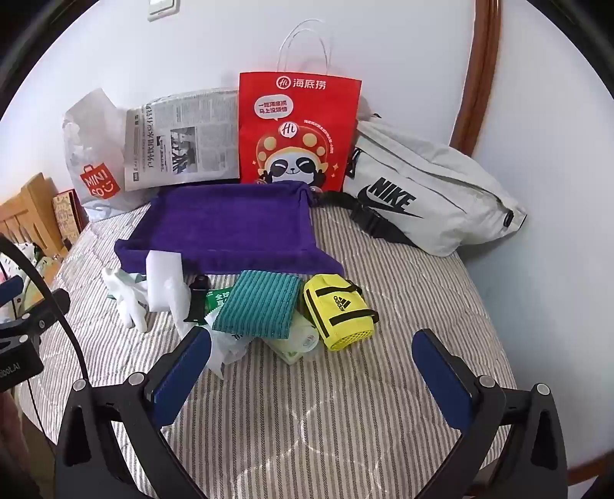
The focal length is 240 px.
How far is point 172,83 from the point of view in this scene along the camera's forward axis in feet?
1.155

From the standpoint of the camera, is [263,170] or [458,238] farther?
[263,170]

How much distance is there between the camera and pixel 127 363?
0.740 ft

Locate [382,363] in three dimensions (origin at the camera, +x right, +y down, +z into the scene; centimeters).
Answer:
(9.0, 13.2, 27.4)

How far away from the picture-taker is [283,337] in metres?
0.245

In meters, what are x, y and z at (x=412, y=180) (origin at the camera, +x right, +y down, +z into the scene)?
(0.189, -0.150, 0.397)

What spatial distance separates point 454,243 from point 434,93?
0.415m

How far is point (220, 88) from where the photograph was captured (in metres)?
0.362

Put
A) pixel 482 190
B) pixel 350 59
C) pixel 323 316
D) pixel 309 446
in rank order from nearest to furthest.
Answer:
pixel 309 446 < pixel 323 316 < pixel 482 190 < pixel 350 59

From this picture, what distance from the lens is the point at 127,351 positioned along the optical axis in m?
0.237

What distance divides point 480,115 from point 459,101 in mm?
76

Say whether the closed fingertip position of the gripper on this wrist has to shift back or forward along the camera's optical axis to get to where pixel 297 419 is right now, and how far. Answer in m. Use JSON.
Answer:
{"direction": "forward", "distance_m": 0.090}

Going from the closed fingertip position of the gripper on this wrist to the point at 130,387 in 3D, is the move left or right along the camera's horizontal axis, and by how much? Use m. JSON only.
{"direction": "left", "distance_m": 0.063}

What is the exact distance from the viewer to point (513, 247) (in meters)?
0.395

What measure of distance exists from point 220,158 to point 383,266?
0.394 meters

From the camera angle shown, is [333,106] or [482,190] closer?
[482,190]

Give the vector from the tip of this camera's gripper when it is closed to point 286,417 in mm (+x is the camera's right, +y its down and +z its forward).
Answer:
(-30, 137, 92)

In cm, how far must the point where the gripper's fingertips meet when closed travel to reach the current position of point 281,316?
14.0

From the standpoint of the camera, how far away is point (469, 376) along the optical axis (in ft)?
0.207

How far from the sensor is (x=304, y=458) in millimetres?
188

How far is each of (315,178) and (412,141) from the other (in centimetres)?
22.1

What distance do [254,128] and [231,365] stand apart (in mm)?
420

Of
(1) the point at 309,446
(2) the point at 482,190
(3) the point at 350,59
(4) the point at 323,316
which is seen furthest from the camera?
(3) the point at 350,59

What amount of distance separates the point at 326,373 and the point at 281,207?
33.6cm

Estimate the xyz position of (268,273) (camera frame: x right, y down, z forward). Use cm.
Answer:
(-6.2, 1.7, 33.1)

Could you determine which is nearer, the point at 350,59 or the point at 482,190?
the point at 482,190
